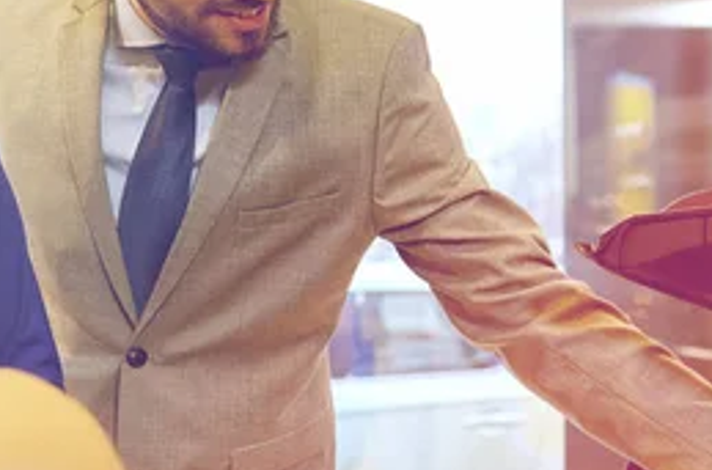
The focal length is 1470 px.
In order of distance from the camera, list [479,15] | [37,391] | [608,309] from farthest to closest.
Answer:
[479,15]
[608,309]
[37,391]

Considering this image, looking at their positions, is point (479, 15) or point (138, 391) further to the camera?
point (479, 15)

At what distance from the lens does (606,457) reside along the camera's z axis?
461cm

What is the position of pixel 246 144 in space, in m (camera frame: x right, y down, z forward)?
(-0.12, -0.10, 1.58)

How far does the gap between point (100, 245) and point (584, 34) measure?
3.30m

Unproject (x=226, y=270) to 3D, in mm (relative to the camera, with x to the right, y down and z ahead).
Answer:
(-138, 38, 1558)

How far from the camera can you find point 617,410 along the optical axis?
1.40 meters

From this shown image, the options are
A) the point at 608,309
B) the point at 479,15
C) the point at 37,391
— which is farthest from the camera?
the point at 479,15

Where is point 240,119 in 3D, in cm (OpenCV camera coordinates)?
(-13, -12, 159)

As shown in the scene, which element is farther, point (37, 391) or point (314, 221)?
point (314, 221)

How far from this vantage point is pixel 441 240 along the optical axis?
159cm

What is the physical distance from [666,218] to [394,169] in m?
0.52

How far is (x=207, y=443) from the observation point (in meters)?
1.56

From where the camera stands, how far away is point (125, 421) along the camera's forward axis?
5.04 ft

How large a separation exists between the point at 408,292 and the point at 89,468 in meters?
4.23

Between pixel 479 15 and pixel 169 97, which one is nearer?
pixel 169 97

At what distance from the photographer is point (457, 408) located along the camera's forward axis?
4767 millimetres

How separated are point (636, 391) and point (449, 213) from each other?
31cm

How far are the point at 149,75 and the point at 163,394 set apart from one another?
0.38 metres

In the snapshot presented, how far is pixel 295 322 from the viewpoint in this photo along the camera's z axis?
1.62 m

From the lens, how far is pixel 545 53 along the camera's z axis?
183 inches

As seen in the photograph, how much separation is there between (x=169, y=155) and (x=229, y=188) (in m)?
0.09

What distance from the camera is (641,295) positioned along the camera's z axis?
451 centimetres
